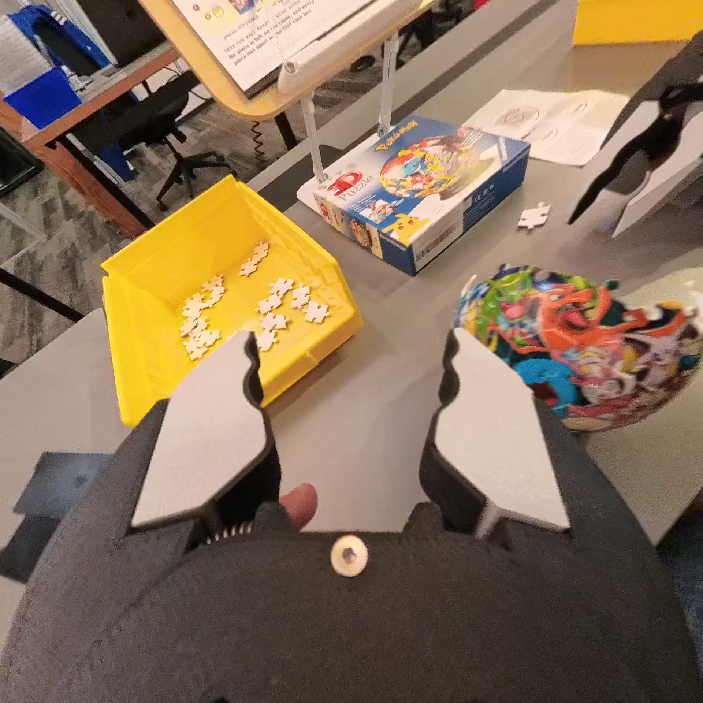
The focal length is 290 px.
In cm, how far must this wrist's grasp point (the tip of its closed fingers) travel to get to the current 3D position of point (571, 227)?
31.9

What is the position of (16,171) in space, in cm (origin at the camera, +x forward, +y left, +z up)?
(445.5, 506.3, 271.2)

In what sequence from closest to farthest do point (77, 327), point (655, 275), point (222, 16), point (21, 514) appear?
point (655, 275)
point (222, 16)
point (21, 514)
point (77, 327)

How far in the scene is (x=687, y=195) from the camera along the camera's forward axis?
246 mm

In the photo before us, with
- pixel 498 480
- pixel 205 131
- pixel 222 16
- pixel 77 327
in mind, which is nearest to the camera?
pixel 498 480

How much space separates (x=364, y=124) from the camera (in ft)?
1.926

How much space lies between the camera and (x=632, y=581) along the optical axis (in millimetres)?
49

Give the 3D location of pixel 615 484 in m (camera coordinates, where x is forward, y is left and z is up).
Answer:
(0.201, -0.180, -0.091)

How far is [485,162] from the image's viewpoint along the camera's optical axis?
339 mm

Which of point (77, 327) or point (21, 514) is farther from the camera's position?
point (77, 327)

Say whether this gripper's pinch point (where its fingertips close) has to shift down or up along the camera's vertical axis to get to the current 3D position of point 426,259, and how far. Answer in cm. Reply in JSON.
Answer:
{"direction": "up", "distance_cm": 9.7}

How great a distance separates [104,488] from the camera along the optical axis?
0.207 ft

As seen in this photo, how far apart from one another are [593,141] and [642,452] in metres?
0.386

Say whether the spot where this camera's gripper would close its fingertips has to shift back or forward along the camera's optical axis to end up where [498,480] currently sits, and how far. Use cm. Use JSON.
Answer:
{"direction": "back", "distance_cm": 7.8}

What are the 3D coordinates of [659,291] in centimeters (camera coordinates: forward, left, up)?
(25.6, -26.7, 5.2)

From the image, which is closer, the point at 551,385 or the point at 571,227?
the point at 551,385

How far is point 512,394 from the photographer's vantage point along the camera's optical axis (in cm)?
8.8

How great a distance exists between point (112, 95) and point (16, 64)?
0.818 feet

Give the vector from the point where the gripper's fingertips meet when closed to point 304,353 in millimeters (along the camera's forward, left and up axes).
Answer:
(137, 45, -12)

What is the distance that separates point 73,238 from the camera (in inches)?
110.15

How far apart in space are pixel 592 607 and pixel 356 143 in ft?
2.208

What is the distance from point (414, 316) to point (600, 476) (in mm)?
266

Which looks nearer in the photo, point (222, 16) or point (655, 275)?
point (655, 275)

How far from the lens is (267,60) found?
1.045 ft

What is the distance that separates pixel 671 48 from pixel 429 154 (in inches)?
15.32

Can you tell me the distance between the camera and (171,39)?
0.303 metres

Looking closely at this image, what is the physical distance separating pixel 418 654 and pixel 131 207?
217.1cm
